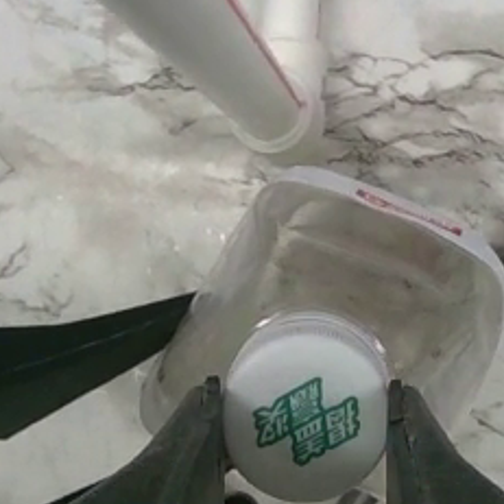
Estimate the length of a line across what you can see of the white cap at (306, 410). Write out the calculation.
True size ≈ 3.2 cm
Edges: (306, 313), (306, 500)
Size in the image = 500 − 313 = 187 px
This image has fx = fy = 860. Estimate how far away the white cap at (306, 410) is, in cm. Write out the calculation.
Depth = focal length × true size / size in the image = 860 × 3.2 / 187 = 14.7 cm
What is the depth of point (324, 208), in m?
0.20
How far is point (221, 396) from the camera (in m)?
0.14
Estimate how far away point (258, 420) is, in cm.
14.4
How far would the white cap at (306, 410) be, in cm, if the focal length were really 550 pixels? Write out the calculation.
Depth = focal length × true size / size in the image = 550 × 3.2 / 187 = 9.4 cm
